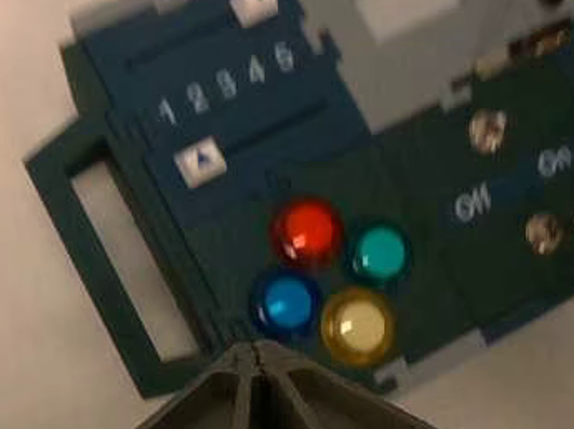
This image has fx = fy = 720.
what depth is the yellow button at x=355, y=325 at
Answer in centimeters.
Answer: about 30.8 cm
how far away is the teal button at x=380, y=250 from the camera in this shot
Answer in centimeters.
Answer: about 31.2 cm
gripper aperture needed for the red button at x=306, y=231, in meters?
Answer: about 0.030 m
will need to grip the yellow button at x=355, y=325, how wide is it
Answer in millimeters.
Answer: about 31 mm
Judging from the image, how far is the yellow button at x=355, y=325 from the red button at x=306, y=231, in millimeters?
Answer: about 45 mm
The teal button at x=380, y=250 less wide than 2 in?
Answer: yes
